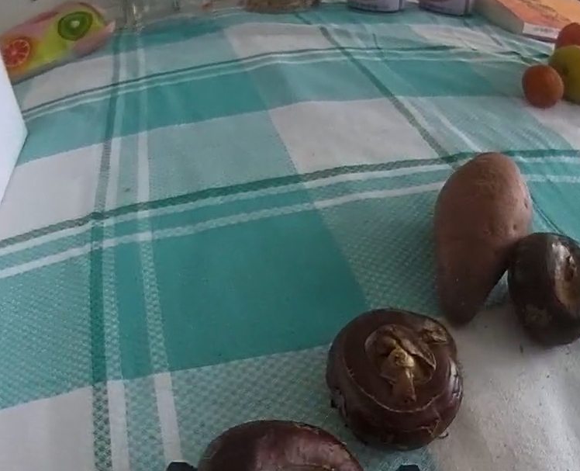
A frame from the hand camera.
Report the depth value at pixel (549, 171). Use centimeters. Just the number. 24.4
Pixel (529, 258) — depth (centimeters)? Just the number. 15.2
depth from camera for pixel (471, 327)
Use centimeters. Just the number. 16.2
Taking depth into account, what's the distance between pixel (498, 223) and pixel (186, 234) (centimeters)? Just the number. 12.5
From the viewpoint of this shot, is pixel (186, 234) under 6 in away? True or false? false
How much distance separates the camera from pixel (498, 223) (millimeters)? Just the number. 163
